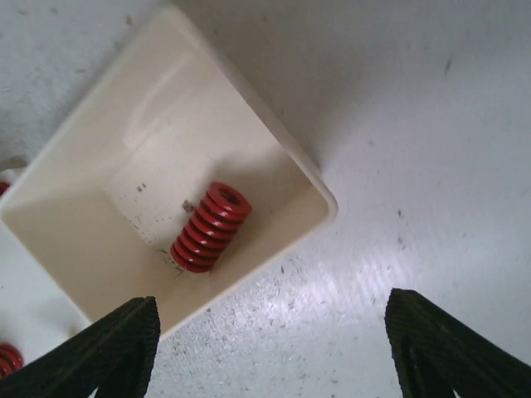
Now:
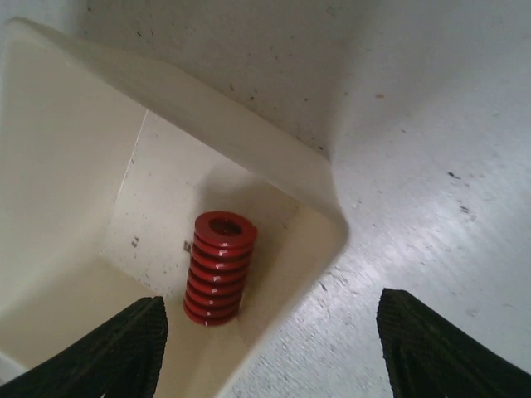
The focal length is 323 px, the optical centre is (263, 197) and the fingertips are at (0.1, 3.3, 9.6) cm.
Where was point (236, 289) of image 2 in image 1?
[220, 247]
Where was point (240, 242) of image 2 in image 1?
[238, 211]
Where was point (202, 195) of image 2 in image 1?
[215, 168]
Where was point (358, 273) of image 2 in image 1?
[312, 265]
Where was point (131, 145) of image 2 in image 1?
[174, 107]
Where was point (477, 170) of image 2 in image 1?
[416, 215]
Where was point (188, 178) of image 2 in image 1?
[210, 150]
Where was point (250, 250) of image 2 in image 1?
[242, 221]
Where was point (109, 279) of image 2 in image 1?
[106, 211]
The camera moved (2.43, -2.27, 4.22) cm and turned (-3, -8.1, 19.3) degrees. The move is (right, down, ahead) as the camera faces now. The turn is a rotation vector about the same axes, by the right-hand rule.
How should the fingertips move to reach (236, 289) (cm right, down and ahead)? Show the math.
In image 1: (220, 247)
Lens distortion: small
Corrected for the turn = (220, 247) rotated by (3, 8.1, -19.3) degrees = (281, 234)
Parallax in y = 234 - 289 = -55 px
Pixels from centre = 234 - 197 = 37 px
Depth = (focal length × move down - pixels from centre × move ahead) / parallax = (323 × (-2.27) - 37 × 4.22) / (-55) = (-733.21 - 156.14) / (-55) = -889.35 / (-55) = 16.2 cm
Right of the camera = (x - centre x) × depth / focal length = (236 - 263) × 16.2 / 323 = -1.4 cm
Down from the camera = (y - centre y) × depth / focal length = (289 - 197) × 16.2 / 323 = 4.6 cm
Offset = (right, down, depth) - fingertips = (-1.4, 4.6, 16.2) - (0.1, 3.3, 9.6) = (-1.5, 1.3, 6.6) cm
Would the fingertips close on that exact spot? no
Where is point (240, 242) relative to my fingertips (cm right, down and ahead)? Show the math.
In image 1: (238, 211)
Lens distortion: small
Corrected for the turn = (238, 211) rotated by (3, 8.1, -19.3) degrees = (286, 194)
Parallax in y = 194 - 242 = -48 px
Pixels from centre = 194 - 197 = -3 px
Depth = (focal length × move down - pixels from centre × move ahead) / parallax = (323 × (-2.27) - (-3) × 4.22) / (-48) = (-733.21 - (-12.66)) / (-48) = -720.55 / (-48) = 15.0 cm
Right of the camera = (x - centre x) × depth / focal length = (240 - 263) × 15.0 / 323 = -1.1 cm
Down from the camera = (y - centre y) × depth / focal length = (242 - 197) × 15.0 / 323 = 2.1 cm
Offset = (right, down, depth) - fingertips = (-1.1, 2.1, 15.0) - (0.1, 3.3, 9.6) = (-1.2, -1.2, 5.4) cm
Would the fingertips close on that exact spot? no
